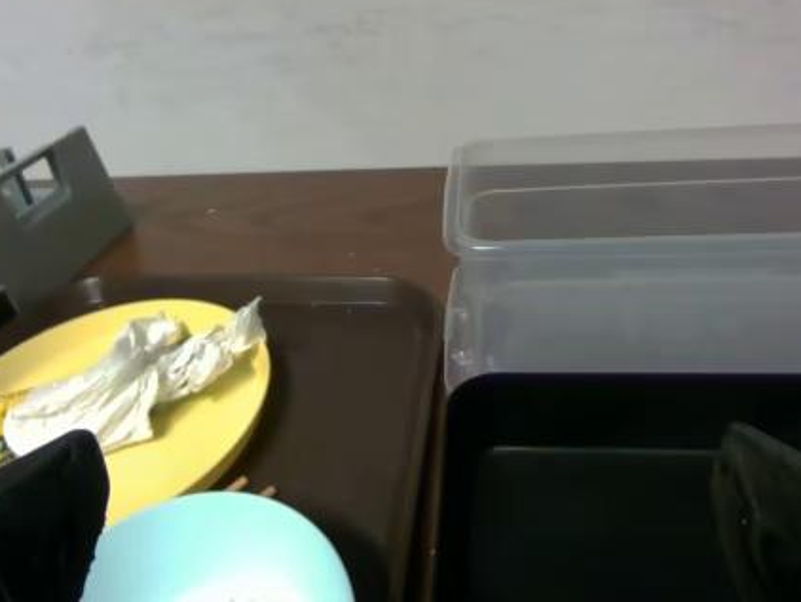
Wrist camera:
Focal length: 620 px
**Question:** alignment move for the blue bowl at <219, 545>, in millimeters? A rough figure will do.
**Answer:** left by 71 and down by 135

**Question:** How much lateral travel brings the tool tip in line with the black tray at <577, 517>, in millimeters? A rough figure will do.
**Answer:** right by 79

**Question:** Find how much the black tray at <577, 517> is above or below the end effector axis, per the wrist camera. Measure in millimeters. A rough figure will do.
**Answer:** down by 146

